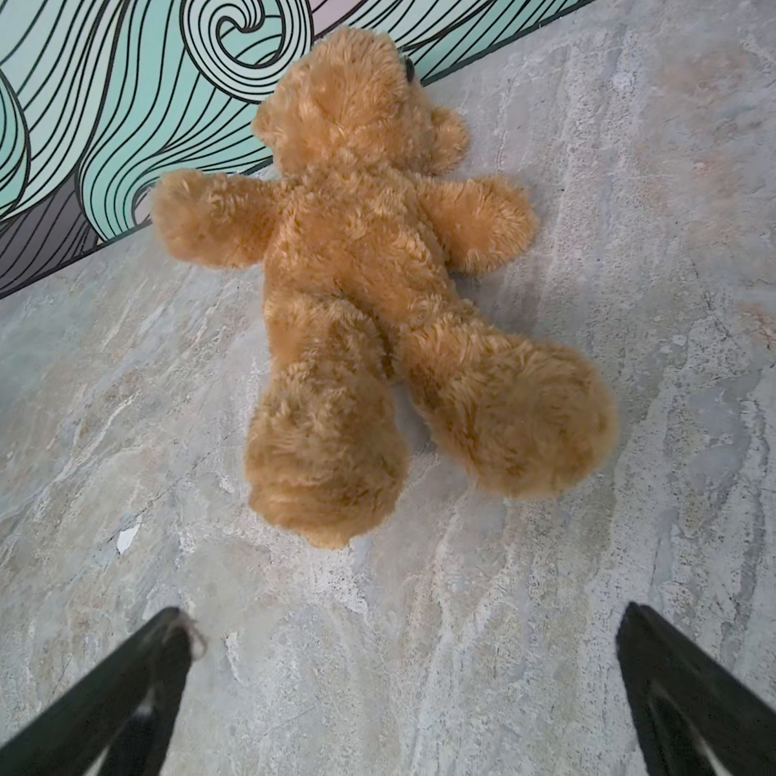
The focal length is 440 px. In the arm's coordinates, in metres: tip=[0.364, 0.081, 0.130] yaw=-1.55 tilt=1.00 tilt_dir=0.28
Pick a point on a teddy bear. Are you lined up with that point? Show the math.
Teddy bear: at (368, 269)
Where the gripper would land if lowered straight down: (499, 630)
Offset right in the picture ~ -0.037 m
Offset up in the picture ~ 0.151 m
Picture right, in the arm's axes = (cos(yaw), sin(yaw)) = (cos(-1.55), sin(-1.55)) = (0.021, -1.000)
Picture up, in the arm's axes = (-sin(yaw), cos(yaw)) = (1.000, 0.021)
Move = offset right * picture right + offset up * picture up = -0.037 * (0.021, -1.000) + 0.151 * (1.000, 0.021) = (0.150, 0.040) m
Goal = tip + move = (0.364, 0.081) + (0.150, 0.040) = (0.514, 0.121) m
Distance to move = sqrt(0.150**2 + 0.040**2) = 0.155 m
Lined up (within 0.02 m)? 0.155 >= 0.02, so no
